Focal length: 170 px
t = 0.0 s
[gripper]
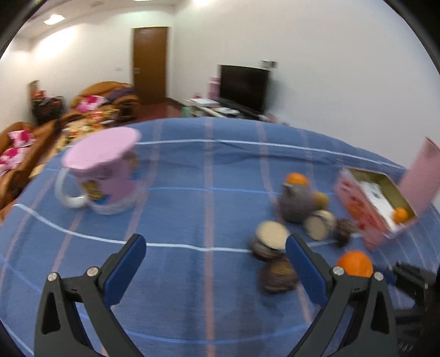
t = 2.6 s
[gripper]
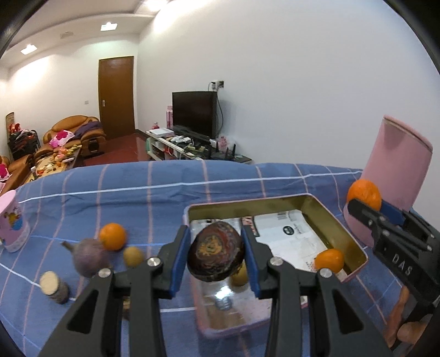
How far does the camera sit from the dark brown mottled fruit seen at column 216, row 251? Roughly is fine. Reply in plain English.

From the viewpoint of this photo, the dark brown mottled fruit seen at column 216, row 251 is 10 cm away.

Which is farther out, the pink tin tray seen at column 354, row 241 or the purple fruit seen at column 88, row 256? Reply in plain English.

Checking the pink tin tray seen at column 354, row 241 against the purple fruit seen at column 88, row 256, the farther from the camera turns out to be the pink tin tray.

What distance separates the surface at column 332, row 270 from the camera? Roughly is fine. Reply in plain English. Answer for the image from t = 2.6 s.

From where the picture was taken, the surface at column 332, row 270 is about 15 cm away.

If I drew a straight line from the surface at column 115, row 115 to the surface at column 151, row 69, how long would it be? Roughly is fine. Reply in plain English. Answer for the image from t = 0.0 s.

The vector from the surface at column 115, row 115 to the surface at column 151, row 69 has a length of 245 cm.

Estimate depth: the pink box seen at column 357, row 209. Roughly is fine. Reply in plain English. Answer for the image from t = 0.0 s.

The depth at the pink box seen at column 357, row 209 is 20 cm.

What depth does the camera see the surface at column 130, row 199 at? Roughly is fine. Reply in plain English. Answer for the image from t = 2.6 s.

The camera is separated from the surface at column 130, row 199 by 23 cm.

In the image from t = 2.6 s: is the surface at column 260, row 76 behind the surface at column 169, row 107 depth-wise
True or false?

False.

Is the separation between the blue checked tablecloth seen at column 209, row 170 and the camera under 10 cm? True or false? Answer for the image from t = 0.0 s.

False.

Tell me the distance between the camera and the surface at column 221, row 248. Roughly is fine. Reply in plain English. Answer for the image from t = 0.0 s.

The camera is separated from the surface at column 221, row 248 by 16 cm.

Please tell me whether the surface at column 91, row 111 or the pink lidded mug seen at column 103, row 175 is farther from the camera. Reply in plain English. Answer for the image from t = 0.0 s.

Of the pair the surface at column 91, row 111 and the pink lidded mug seen at column 103, row 175, the one farther out is the surface at column 91, row 111.

